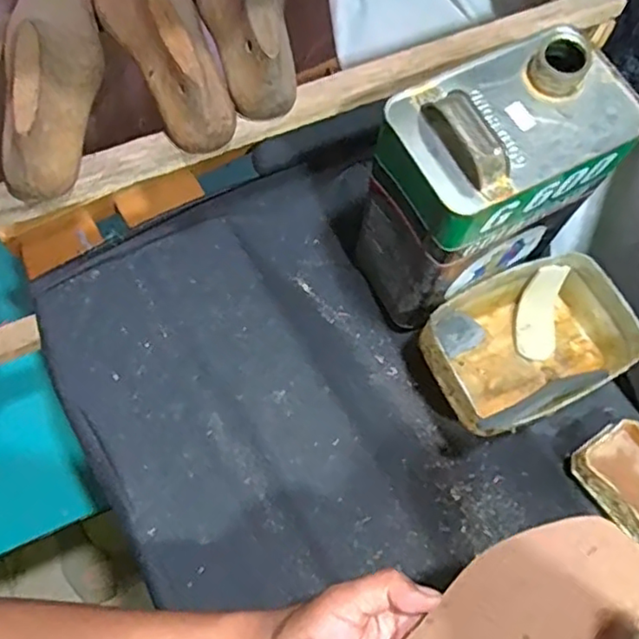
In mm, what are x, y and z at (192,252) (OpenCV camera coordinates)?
(-130, -69, 652)

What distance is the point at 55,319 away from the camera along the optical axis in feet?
2.033

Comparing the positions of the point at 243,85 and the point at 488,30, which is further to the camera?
the point at 488,30

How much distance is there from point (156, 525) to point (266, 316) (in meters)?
0.216

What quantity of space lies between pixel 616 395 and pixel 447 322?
17.4cm

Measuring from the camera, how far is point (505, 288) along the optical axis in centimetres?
63.5

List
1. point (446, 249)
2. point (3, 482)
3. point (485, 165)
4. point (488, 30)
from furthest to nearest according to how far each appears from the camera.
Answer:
point (3, 482) → point (488, 30) → point (446, 249) → point (485, 165)

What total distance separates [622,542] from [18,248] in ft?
1.958

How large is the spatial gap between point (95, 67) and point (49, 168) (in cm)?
13.8

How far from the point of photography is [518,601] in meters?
0.390

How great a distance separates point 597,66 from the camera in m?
0.459

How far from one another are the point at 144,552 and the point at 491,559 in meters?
0.293

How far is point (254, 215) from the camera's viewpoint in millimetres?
674

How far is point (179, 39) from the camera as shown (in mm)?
447

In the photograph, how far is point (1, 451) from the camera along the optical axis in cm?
85.6

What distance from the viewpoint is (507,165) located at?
0.427m

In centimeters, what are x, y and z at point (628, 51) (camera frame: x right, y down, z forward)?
(31.9, -27.8, 66.5)

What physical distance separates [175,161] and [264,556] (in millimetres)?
337

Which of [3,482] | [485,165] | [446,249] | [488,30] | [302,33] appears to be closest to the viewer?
[485,165]

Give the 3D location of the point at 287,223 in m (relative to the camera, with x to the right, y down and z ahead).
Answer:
(-0.035, -0.104, 0.689)

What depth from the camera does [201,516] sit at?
0.562 meters

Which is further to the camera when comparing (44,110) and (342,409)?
(342,409)

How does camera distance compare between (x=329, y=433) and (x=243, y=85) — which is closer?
(x=243, y=85)
